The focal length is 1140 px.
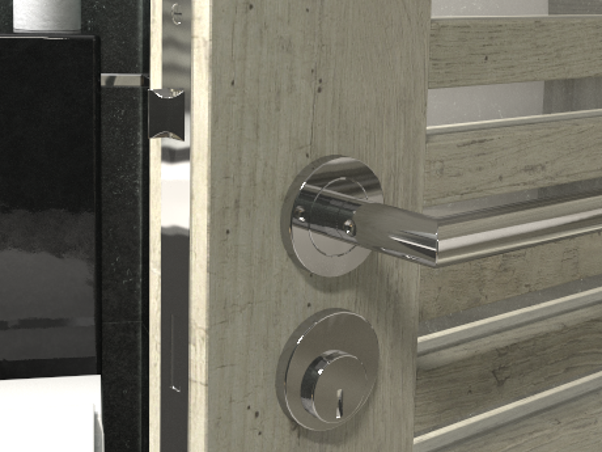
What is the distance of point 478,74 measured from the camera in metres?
0.63

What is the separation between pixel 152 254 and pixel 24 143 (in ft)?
5.66

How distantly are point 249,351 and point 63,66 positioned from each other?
1.74 meters

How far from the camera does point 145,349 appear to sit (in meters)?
2.57

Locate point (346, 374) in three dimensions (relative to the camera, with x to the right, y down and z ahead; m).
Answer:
(0.02, 0.08, 0.60)

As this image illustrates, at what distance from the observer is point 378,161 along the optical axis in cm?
60

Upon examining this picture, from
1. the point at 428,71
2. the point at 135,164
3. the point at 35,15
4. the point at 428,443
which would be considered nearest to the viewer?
the point at 428,71

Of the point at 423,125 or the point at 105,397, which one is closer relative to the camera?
the point at 423,125

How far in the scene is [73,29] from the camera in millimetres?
2276

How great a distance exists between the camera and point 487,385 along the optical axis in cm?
69

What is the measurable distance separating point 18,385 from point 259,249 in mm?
1793

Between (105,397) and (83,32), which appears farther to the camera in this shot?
(105,397)

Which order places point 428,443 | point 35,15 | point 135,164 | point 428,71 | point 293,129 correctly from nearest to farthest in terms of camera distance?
point 293,129 < point 428,71 < point 428,443 < point 35,15 < point 135,164

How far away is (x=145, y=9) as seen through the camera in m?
2.40

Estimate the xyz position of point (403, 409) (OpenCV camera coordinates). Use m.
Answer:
(0.06, 0.10, 0.65)

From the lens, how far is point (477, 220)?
1.76ft

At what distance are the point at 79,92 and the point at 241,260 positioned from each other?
1.74 m

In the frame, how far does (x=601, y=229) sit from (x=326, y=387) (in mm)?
166

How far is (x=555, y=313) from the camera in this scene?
75 centimetres

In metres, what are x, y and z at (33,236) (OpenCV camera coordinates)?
(-0.52, 0.02, 2.28)

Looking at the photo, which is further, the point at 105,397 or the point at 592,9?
the point at 105,397

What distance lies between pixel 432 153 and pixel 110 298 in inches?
80.0

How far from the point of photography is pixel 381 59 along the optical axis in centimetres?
59
